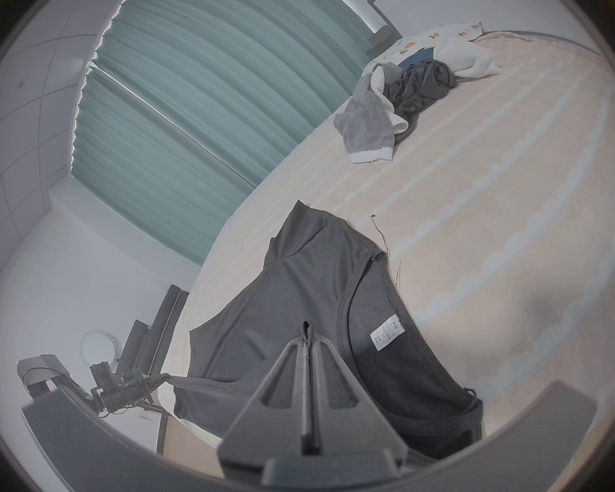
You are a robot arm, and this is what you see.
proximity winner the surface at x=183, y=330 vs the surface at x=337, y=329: the surface at x=337, y=329
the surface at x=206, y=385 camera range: 272 mm
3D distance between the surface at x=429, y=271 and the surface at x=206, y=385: 428 mm
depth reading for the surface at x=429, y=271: 150 mm
